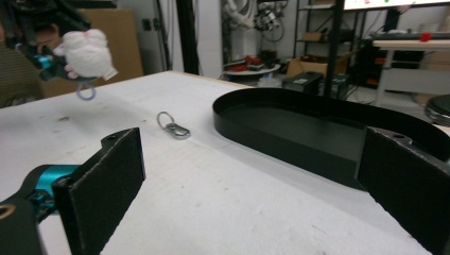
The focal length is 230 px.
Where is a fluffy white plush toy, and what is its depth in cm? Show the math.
Pixel: (83, 47)
Opposite edges: (67, 62), (108, 49)
Apparent size = sqrt((108 - 67)^2 + (62 - 49)^2) = 43 px
True size ≈ 4.8 cm
Depth = focal length * true size / apparent size = 230 * 4.8 / 43 = 25.7 cm
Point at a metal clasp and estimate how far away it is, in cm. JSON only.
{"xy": [180, 133], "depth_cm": 34.5}
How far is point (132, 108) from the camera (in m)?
0.448
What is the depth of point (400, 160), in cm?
7.3
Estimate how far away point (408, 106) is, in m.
2.065
